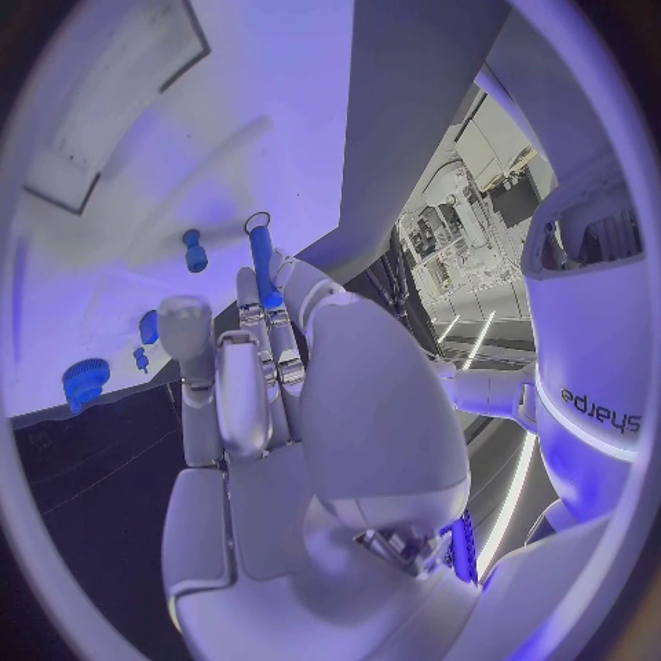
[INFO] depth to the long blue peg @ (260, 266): 125 mm
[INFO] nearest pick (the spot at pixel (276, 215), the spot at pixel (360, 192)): The spot at pixel (276, 215)
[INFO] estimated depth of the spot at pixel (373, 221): 292 mm
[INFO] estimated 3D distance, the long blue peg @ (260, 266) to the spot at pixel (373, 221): 240 mm
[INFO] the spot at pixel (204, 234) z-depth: 104 mm
